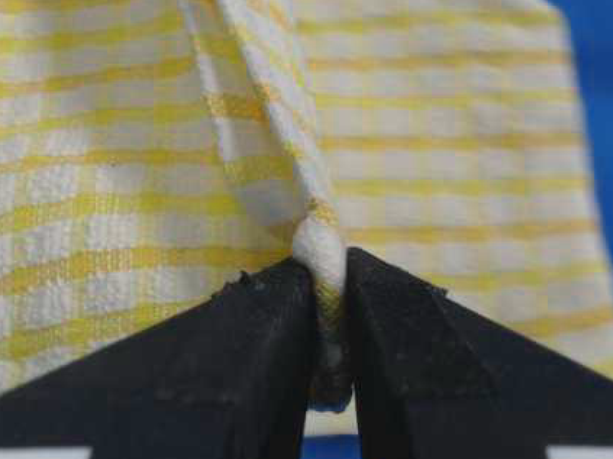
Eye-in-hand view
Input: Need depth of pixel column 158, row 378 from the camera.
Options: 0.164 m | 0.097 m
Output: 0.097 m
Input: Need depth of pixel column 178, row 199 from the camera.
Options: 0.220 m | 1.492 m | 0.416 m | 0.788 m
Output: 0.220 m
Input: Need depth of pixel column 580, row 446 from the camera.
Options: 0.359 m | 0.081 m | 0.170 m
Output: 0.081 m
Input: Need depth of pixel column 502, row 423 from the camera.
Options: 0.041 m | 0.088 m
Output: 0.088 m
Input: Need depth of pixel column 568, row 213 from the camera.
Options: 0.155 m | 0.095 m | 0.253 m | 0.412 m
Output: 0.253 m
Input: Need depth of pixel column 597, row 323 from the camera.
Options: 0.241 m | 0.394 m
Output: 0.241 m
